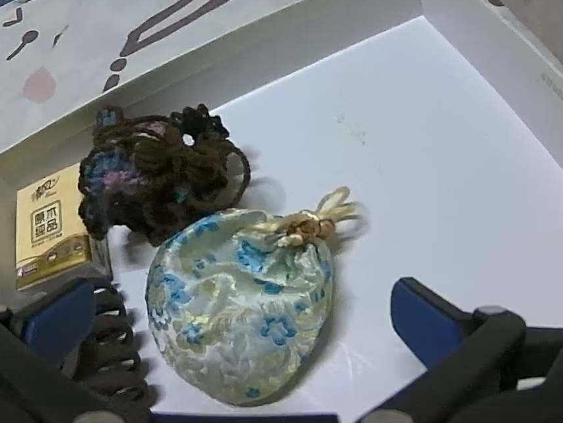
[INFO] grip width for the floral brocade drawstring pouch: 86 mm
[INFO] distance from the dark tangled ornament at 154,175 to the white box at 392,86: 153 mm
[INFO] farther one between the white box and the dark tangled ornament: the white box
